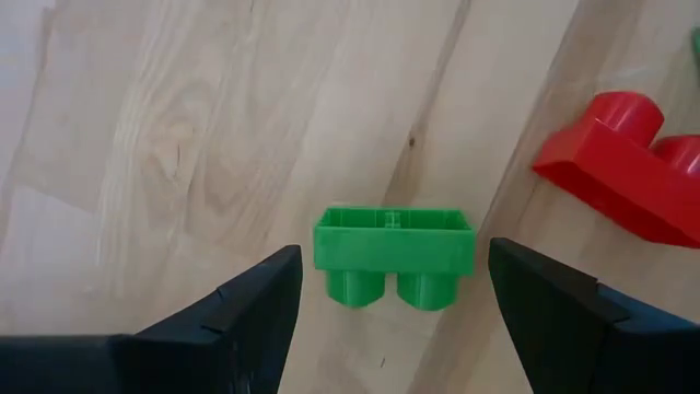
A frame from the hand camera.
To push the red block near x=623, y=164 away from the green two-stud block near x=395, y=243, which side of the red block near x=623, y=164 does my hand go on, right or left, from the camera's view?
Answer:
Left
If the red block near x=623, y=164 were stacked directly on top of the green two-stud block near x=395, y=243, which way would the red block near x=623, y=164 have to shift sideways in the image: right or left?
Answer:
Left
